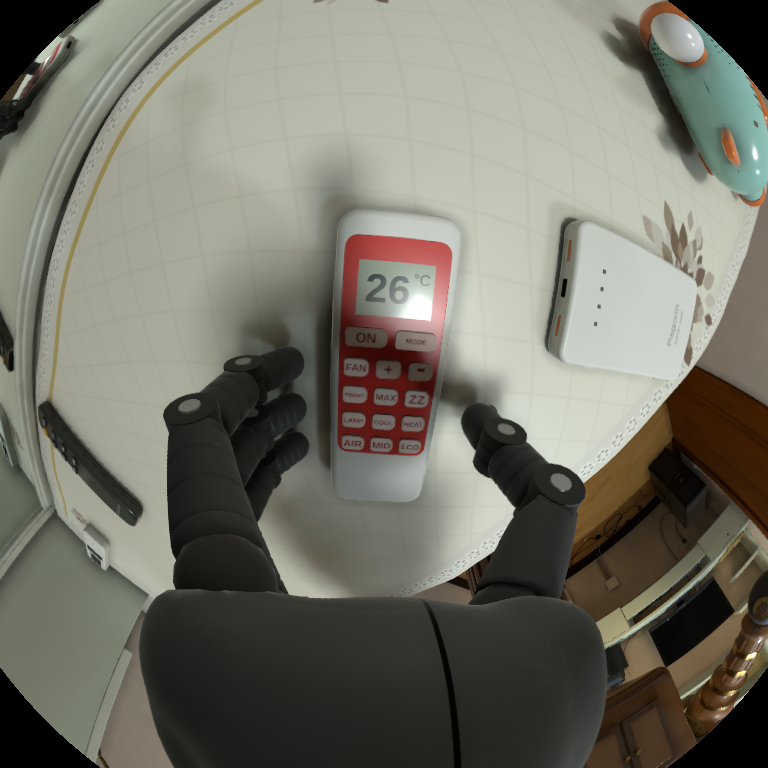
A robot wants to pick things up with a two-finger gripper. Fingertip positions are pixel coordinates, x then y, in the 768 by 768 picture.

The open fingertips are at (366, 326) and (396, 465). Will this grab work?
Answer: No

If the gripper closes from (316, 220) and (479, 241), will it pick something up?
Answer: No

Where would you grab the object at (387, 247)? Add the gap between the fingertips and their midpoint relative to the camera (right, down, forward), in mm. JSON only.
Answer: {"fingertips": [[310, 366], [459, 377]], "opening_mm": 72, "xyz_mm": [1, -6, 135]}

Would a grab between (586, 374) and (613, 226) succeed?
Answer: Yes

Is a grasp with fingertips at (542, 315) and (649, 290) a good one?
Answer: No

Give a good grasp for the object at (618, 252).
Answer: [[615, 380], [641, 238]]

